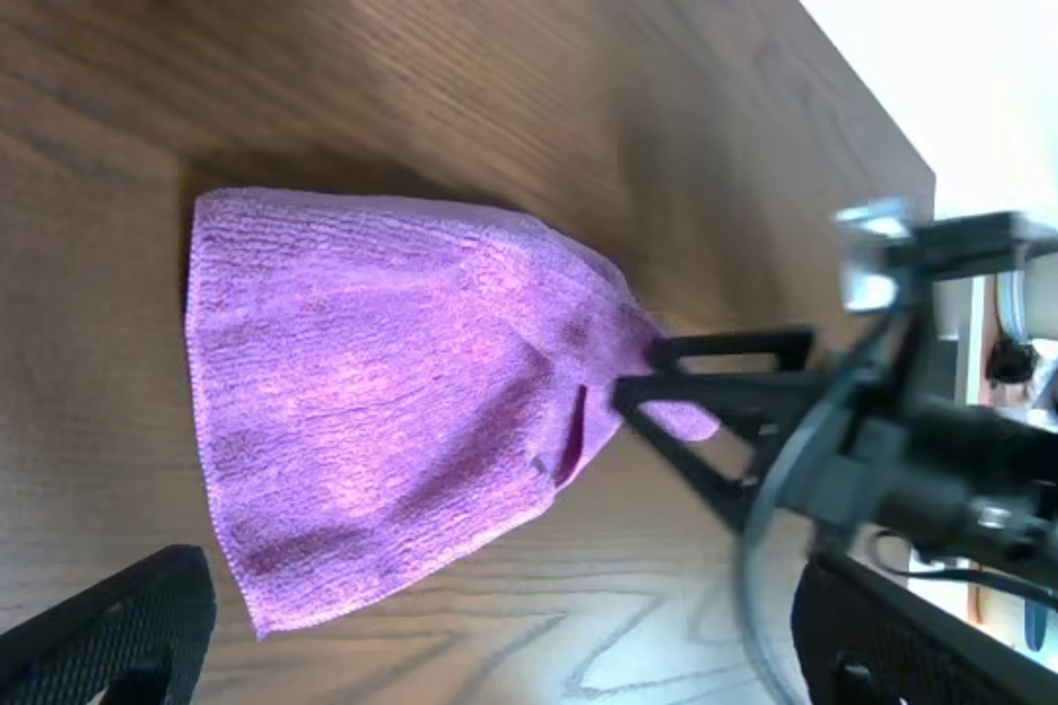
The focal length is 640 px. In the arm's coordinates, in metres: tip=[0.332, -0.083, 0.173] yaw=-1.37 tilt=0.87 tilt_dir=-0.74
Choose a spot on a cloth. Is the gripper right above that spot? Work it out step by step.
Cloth: at (420, 333)
Where the gripper would land: (143, 447)
Error right in the image: about 0.110 m
Error up in the image: about 0.045 m
Image right, in the arm's axes = (cos(yaw), sin(yaw)) = (cos(-1.37), sin(-1.37)) = (0.199, -0.980)
Image up, in the arm's axes = (-sin(yaw), cos(yaw)) = (0.980, 0.199)
Move = error right * image right + error up * image up = 0.110 * (0.199, -0.980) + 0.045 * (0.980, 0.199) = (0.066, -0.099) m
New position = tip + move = (0.332, -0.083) + (0.066, -0.099) = (0.398, -0.182) m
Distance to move = sqrt(0.066^2 + (-0.099)^2) = 0.119 m
Lined up (within 0.02 m)? 0.119 >= 0.02, so no
